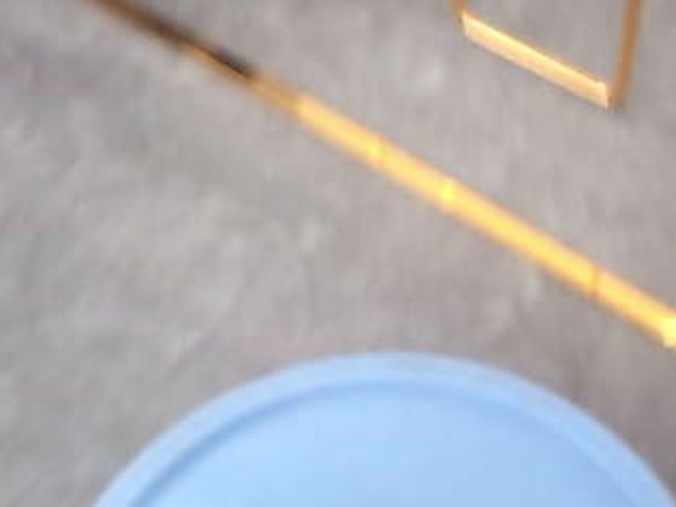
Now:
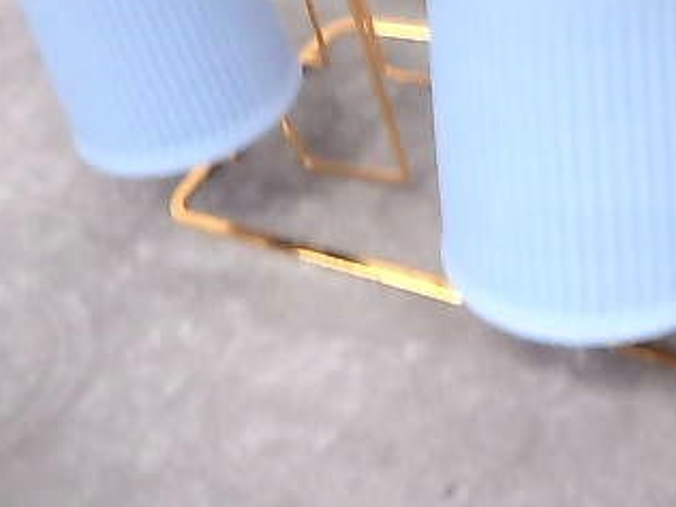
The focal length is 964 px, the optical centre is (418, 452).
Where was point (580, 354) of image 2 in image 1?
[532, 286]
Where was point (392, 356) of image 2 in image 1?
[286, 236]
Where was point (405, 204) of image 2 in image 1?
[337, 1]
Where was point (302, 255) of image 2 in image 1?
[186, 52]
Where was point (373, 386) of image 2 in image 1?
[254, 276]
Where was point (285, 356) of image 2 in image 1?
[143, 205]
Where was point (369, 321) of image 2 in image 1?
[262, 176]
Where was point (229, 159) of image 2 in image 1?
out of view
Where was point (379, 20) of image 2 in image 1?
out of view
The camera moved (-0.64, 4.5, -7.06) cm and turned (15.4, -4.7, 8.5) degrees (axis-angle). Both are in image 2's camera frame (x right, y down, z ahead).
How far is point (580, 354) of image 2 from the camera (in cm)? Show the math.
Same point in image 1: (532, 286)
Lens distortion: small
With the camera's turn undone = (532, 286) rotated by (-15.4, 4.7, -8.5) degrees = (605, 525)
Shift in y = 525 − 354 = 171 px
Pixels from centre = 525 − 452 = 73 px
Depth = (focal length × move down − pixels from centre × move ahead) / shift = (964 × 4.5 − 73 × (-7.06)) / 171 = (4338 − (-515.38)) / 171 = 4853.38 / 171 = 28.4 cm
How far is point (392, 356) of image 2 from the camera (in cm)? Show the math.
Same point in image 1: (286, 236)
Lens distortion: small
With the camera's turn undone = (286, 236) rotated by (-15.4, 4.7, -8.5) degrees = (357, 514)
Shift in y = 514 − 356 = 158 px
Pixels from centre = 514 − 452 = 62 px
Depth = (focal length × move down − pixels from centre × move ahead) / shift = (964 × 4.5 − 62 × (-7.06)) / 158 = (4338 − (-437.72)) / 158 = 4775.72 / 158 = 30.2 cm
